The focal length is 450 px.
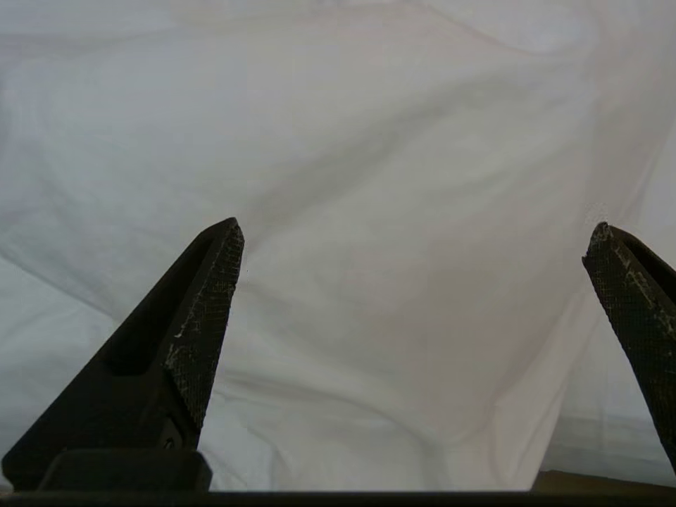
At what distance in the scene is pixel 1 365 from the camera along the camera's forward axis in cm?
34.4

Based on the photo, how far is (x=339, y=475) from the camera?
0.965 feet

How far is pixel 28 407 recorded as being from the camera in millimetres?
353

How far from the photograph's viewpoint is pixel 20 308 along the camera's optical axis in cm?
34.0

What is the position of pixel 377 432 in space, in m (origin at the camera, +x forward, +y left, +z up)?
(0.283, -0.026, -0.113)

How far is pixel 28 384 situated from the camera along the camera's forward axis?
345 millimetres

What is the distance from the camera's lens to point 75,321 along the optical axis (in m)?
0.333

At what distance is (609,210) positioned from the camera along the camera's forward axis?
0.290 m

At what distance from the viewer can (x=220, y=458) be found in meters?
0.336

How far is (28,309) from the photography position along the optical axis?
0.339 meters
